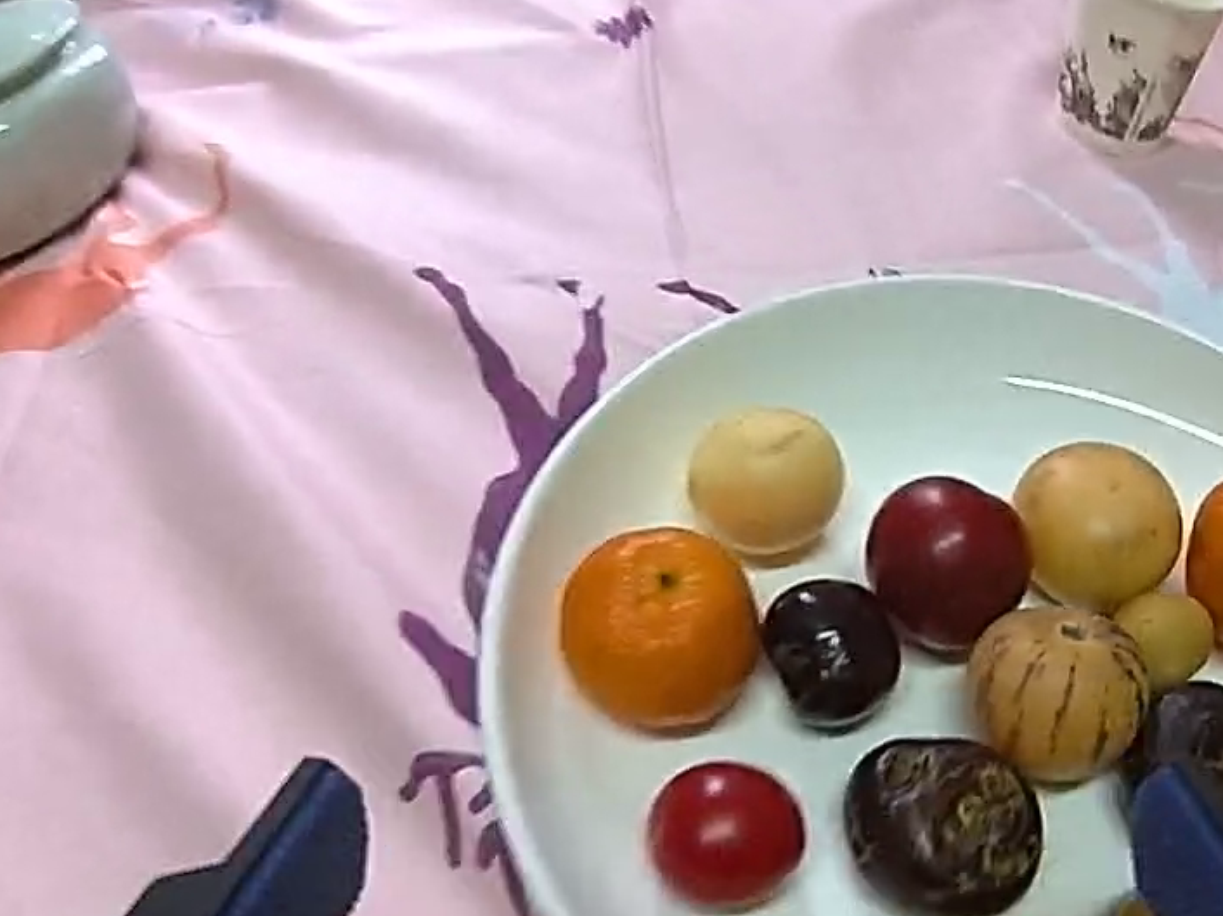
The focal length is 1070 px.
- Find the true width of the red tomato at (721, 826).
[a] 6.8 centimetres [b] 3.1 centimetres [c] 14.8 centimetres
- [b] 3.1 centimetres
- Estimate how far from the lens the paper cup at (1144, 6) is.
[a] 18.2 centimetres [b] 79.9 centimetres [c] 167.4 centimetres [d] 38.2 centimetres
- [d] 38.2 centimetres
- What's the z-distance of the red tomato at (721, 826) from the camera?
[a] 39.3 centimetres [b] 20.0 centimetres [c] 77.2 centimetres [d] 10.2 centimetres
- [b] 20.0 centimetres
